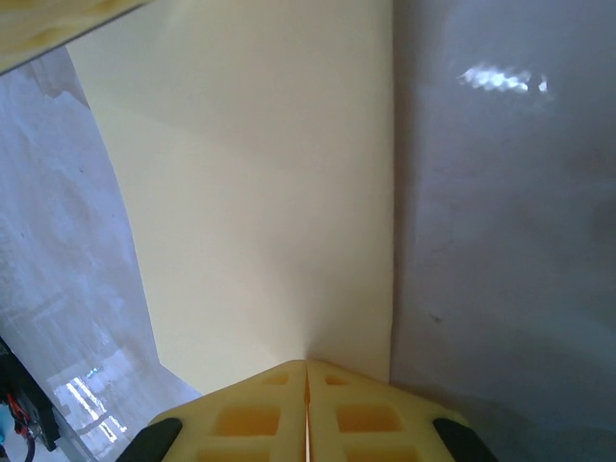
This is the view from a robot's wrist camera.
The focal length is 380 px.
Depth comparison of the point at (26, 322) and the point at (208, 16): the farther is the point at (26, 322).
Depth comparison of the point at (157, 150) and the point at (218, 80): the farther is the point at (157, 150).
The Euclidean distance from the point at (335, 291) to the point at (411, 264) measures 1.8 centimeters.
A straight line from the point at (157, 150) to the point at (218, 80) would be 3.2 centimeters long.
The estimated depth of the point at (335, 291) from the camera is 7.7 centimeters.
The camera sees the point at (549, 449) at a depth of 6.0 centimeters.
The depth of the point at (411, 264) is 6.4 centimeters.
